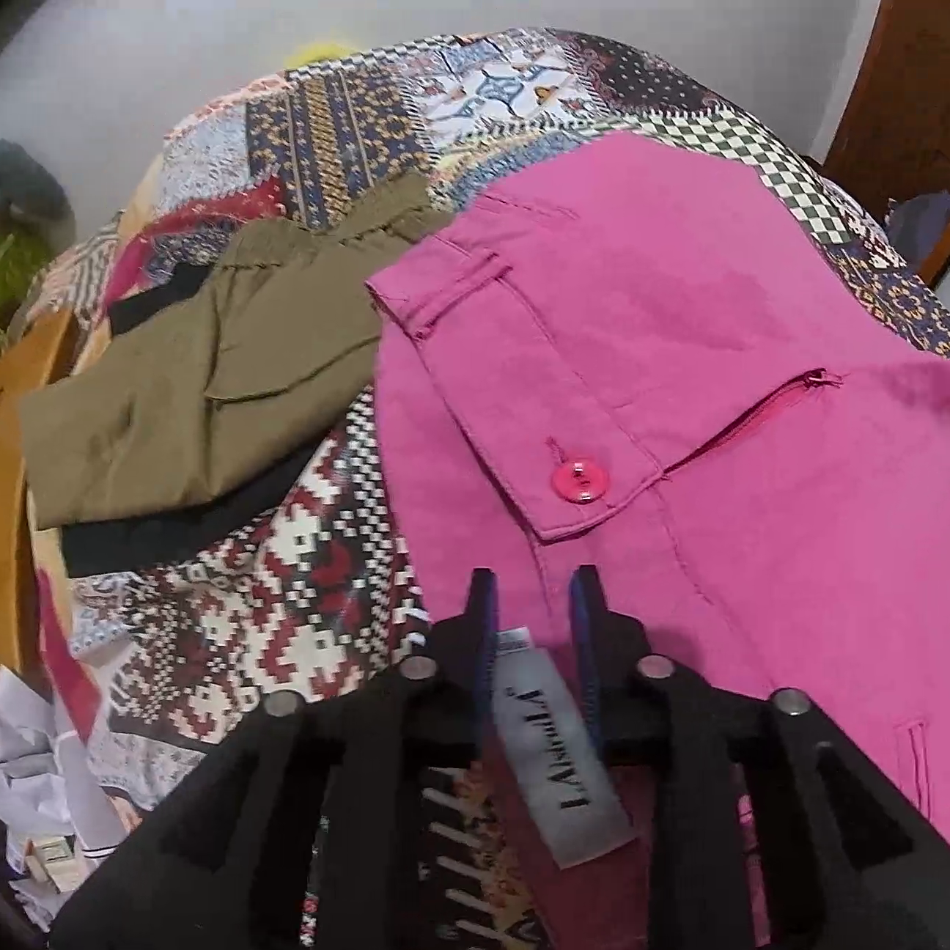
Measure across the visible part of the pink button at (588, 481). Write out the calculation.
Actual span: about 1.6 cm
Edge pixels: (552, 481), (608, 481)
Apparent span = 608 - 552 = 56 px
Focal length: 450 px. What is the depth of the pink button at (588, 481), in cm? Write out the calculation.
Depth = focal length * actual span / apparent span = 450 * 1.6 / 56 = 12.9 cm
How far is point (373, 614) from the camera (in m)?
0.144
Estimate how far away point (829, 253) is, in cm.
29.2
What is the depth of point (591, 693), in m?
0.078
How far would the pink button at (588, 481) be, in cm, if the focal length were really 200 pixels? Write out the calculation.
Depth = focal length * actual span / apparent span = 200 * 1.6 / 56 = 5.7 cm
